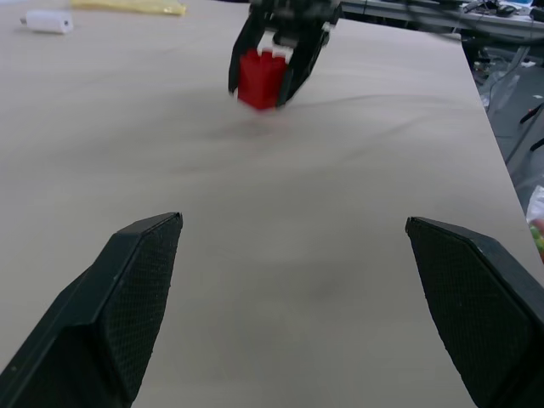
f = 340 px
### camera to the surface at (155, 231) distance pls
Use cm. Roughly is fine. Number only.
8

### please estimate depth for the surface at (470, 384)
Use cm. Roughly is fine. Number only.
7

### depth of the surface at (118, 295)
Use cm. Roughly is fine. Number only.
6

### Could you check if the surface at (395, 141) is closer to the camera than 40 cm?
yes

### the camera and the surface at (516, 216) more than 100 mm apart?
yes

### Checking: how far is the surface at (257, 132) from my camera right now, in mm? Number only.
278

